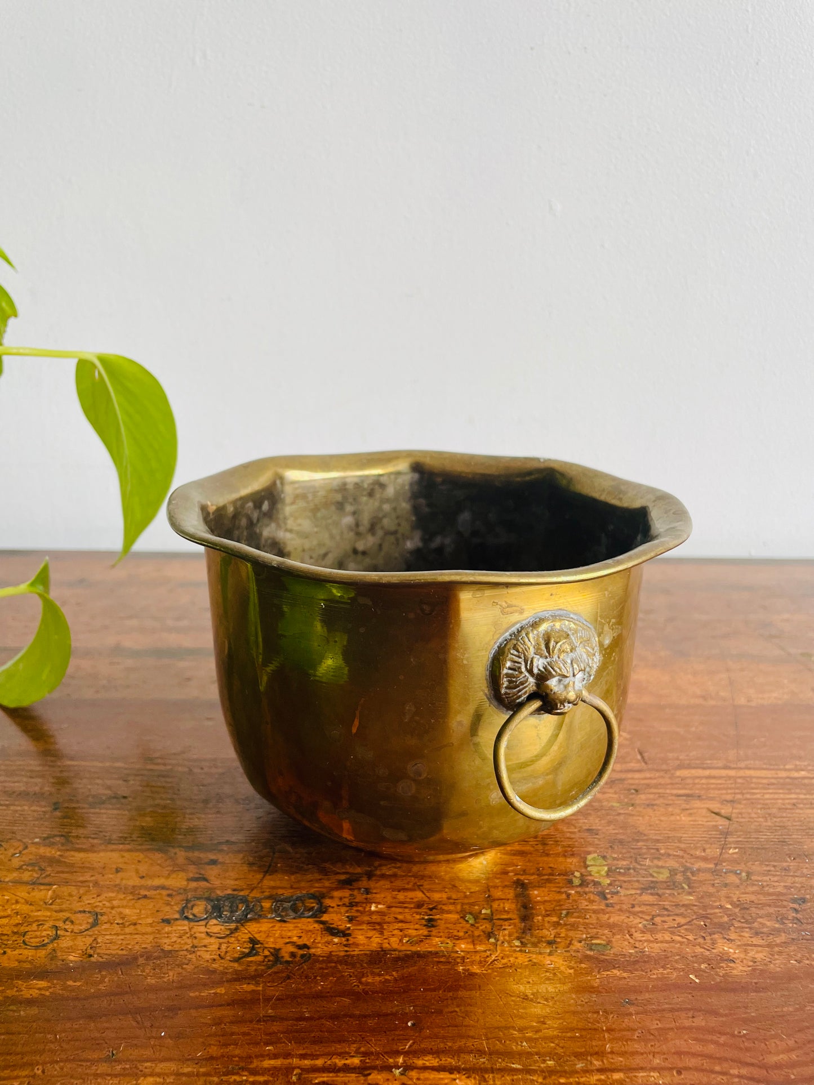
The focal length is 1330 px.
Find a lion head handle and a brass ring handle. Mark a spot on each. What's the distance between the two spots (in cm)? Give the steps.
Lion head handle: pixel (545, 662), depth ≈ 39.2 cm
Brass ring handle: pixel (579, 798), depth ≈ 41.1 cm
Difference across the image ≈ 4.5 cm
Depth difference = 41.1 - 39.2 = 1.9 cm
Distance = sqrt(difference across the image^2 + depth difference^2) = sqrt(4.5^2 + 1.9^2) = 4.9 cm
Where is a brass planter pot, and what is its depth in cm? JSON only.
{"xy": [425, 635], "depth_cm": 39.1}
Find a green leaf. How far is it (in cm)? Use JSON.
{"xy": [130, 434], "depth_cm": 44.4}
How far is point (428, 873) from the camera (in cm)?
44.9
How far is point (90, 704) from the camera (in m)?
0.560
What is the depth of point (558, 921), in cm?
42.5
